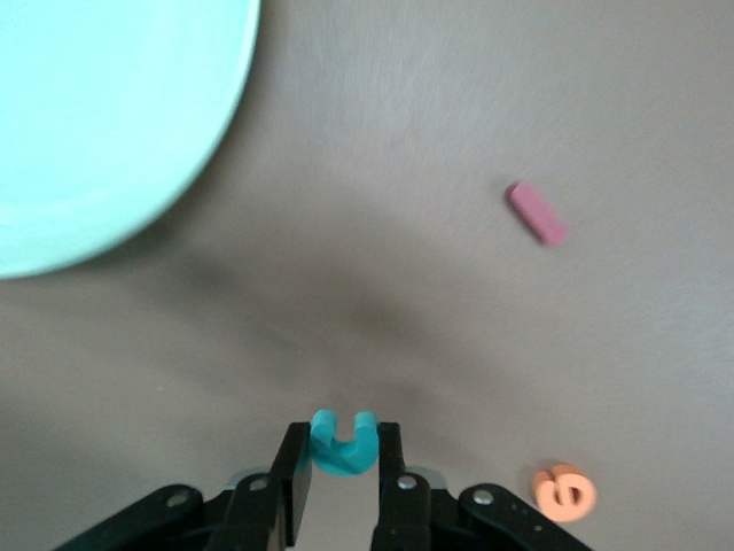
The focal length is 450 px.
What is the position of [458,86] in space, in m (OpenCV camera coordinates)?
(0.032, -0.071, 0.163)

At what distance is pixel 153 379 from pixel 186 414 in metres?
0.021

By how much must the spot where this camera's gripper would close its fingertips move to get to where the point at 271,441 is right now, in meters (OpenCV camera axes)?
(-0.033, 0.009, 0.031)

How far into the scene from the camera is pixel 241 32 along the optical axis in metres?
0.134

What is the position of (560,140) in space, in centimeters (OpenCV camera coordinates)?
(7.2, -5.3, 16.9)

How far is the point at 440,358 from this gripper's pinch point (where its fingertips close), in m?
0.055

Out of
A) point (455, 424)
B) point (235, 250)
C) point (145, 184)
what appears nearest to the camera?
point (145, 184)

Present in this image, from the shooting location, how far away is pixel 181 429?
19.2 cm

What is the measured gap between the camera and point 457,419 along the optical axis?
0.195m

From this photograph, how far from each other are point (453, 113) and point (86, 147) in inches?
5.29

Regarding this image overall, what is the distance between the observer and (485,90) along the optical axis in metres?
0.164

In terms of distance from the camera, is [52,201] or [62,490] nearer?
[52,201]

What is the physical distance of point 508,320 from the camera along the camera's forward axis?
0.185 metres

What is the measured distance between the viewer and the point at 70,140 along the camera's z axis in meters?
0.159

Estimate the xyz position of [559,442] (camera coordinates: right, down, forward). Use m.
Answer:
(0.085, 0.073, 0.200)

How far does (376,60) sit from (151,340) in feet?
0.462

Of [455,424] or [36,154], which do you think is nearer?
[36,154]

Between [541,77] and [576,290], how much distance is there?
0.085 m

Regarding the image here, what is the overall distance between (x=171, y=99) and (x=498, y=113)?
0.118 metres

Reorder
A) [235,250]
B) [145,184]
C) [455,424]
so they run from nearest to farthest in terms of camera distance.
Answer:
[145,184] < [235,250] < [455,424]

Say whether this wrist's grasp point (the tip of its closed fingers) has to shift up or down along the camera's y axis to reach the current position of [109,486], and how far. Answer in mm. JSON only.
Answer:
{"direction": "down", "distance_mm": 30}

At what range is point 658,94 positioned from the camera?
6.54 inches

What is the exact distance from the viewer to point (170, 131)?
151 millimetres

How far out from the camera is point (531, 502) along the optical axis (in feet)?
0.680

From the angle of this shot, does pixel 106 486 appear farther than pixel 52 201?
Yes

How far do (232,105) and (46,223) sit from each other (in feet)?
0.271

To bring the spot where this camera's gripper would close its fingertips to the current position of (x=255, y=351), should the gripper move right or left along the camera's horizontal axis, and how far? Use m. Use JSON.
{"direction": "left", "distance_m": 0.038}
